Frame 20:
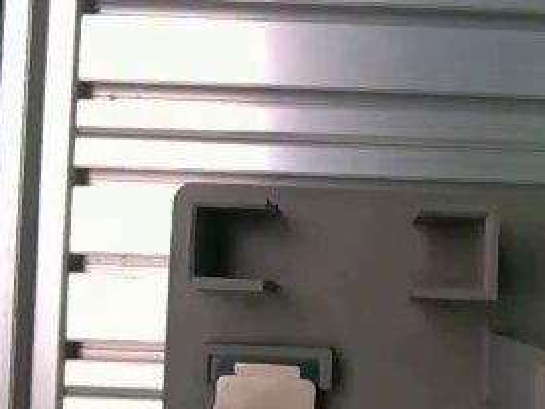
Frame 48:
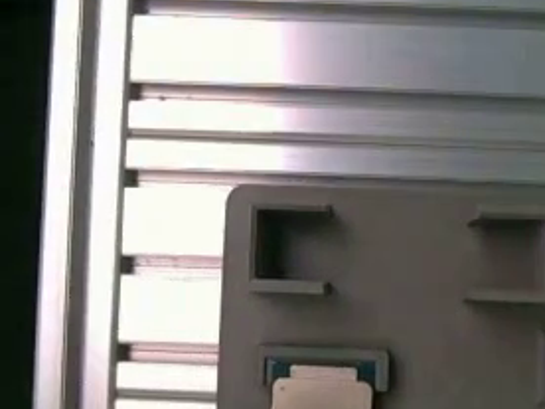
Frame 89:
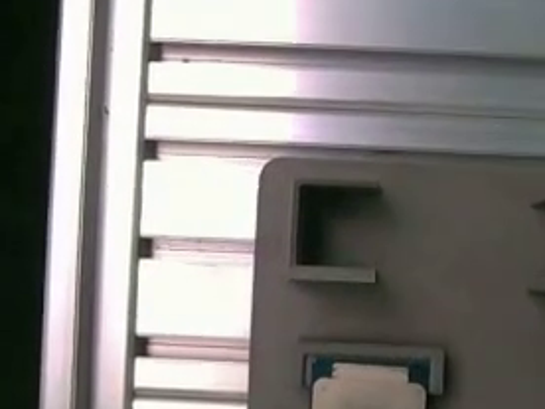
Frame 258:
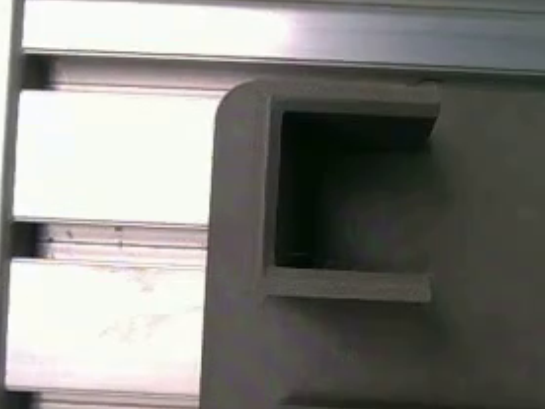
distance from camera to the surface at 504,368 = 17.0 cm
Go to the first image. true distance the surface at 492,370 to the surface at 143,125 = 19.3 cm
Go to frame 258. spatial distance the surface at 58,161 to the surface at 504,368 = 11.5 cm
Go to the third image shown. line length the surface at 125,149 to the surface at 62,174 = 2.7 cm
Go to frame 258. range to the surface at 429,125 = 14.6 cm
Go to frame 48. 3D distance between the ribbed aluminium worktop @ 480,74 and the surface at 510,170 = 4.6 cm
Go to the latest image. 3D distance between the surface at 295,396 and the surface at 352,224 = 4.1 cm
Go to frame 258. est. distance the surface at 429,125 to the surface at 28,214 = 10.0 cm
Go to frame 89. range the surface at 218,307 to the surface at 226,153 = 6.3 cm
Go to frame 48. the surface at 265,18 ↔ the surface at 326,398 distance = 17.5 cm
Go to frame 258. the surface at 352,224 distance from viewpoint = 17.7 cm
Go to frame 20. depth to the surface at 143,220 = 36.9 cm
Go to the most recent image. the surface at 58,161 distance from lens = 19.3 cm
